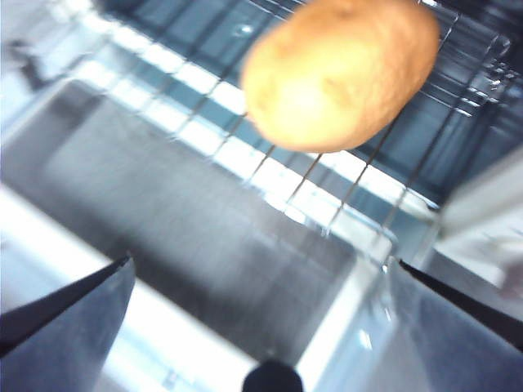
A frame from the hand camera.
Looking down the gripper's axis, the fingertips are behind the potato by 0.048 meters.
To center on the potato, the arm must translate right.
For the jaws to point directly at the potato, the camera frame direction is up.
